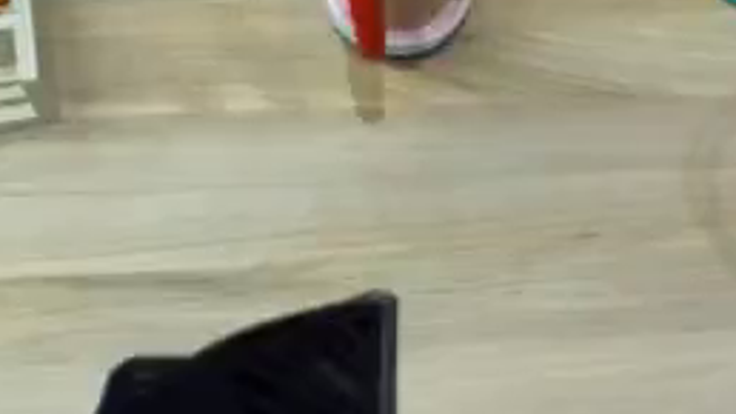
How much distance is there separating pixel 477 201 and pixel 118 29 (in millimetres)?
224

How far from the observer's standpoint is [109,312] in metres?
0.516

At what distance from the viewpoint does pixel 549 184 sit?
0.549m

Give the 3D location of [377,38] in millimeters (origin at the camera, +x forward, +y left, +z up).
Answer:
(488, -5, 79)

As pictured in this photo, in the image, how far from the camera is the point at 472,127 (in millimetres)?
564

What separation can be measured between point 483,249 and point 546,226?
3.6cm

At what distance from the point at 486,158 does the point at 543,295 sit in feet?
0.270

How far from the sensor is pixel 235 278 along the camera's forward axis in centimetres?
52.4

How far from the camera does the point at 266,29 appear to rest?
1.937ft

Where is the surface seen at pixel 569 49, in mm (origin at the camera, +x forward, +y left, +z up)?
(586, -114, 89)

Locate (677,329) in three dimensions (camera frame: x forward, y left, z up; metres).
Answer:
(0.513, -0.155, -0.061)

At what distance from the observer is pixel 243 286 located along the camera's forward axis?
20.53 inches

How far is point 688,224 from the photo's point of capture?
0.539 m

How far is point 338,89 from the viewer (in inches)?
22.57

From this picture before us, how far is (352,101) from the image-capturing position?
571 millimetres

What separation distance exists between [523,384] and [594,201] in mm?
108

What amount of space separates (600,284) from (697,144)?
0.336 ft

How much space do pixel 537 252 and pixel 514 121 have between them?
7.9 centimetres
